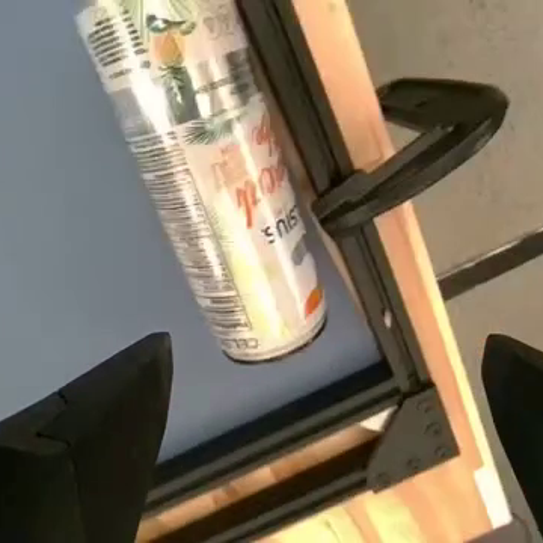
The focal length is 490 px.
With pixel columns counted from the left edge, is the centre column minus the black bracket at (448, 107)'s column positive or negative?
Negative

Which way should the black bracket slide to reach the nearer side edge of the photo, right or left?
Right

